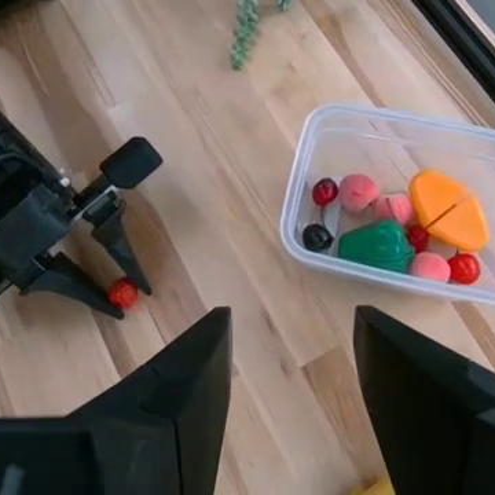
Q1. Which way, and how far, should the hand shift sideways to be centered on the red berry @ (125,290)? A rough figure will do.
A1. left 117 mm

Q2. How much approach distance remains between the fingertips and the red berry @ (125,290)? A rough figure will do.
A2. 231 mm

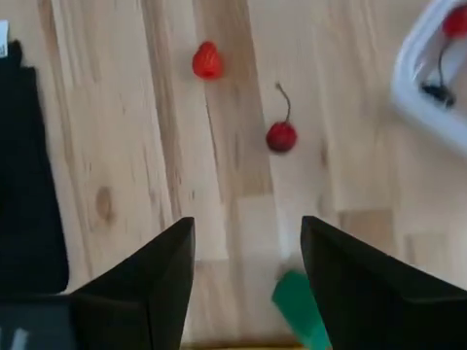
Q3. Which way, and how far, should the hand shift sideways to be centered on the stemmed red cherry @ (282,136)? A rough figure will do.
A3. right 33 mm

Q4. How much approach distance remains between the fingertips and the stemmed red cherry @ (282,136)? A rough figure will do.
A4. 127 mm

